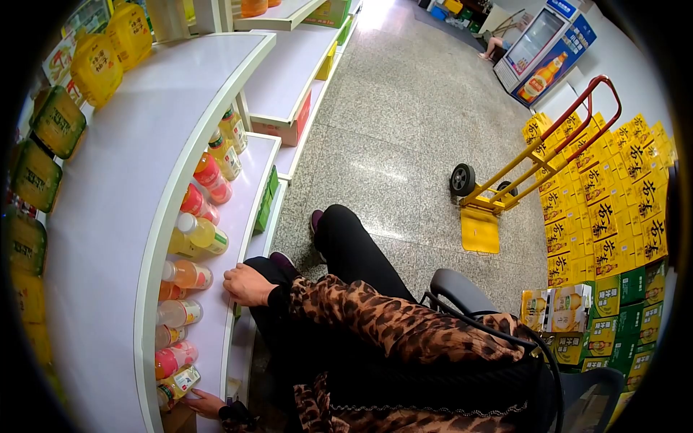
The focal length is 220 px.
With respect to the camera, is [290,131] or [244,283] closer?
[244,283]

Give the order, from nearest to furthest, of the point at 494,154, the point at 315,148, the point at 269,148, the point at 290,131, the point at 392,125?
the point at 269,148 → the point at 290,131 → the point at 315,148 → the point at 392,125 → the point at 494,154

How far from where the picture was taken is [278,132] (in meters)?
0.949

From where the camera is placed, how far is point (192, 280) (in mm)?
369

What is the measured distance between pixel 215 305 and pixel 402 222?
922mm

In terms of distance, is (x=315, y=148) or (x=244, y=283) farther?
(x=315, y=148)

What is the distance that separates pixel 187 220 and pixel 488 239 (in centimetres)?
150.8

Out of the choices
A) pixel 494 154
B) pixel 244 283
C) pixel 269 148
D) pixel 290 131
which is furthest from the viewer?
pixel 494 154

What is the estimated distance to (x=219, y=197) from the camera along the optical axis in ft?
1.670

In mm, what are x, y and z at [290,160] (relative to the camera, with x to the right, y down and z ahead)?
(-275, -264, 1023)

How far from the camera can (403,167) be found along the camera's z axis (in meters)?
1.229

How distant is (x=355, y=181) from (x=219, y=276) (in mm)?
813

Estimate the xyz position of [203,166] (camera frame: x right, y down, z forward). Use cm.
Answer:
(-30.8, -10.4, 39.3)

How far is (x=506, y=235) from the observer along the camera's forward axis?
4.219 feet

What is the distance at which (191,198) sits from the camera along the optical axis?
37.3 centimetres

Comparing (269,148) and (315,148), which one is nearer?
(269,148)

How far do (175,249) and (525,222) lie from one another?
81.95 inches

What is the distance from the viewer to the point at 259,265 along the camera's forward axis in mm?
524

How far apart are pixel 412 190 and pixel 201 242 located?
105.3cm

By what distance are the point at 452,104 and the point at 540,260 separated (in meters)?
1.539

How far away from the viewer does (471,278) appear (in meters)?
1.123

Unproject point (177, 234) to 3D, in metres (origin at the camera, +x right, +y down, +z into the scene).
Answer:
(-0.364, 0.041, 0.372)

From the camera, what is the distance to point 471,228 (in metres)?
1.205
